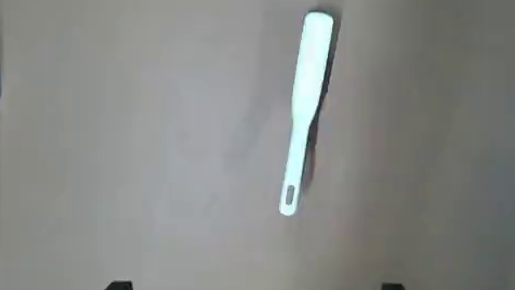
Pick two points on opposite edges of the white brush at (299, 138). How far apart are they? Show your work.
Physical span ≈ 27.5 cm
Edge pixels: (287, 215), (320, 12)
Apparent span = √((320 − 287)² + (215 − 12)²) = 206 px
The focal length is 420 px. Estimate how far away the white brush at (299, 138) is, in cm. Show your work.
Distance = focal length × physical span / apparent span = 420 × 27.5 / 206 = 56.1 cm
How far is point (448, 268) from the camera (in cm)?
67.4
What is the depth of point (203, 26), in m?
0.609
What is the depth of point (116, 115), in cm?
64.4
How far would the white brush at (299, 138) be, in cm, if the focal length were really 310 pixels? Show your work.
Distance = focal length × physical span / apparent span = 310 × 27.5 / 206 = 41.4 cm
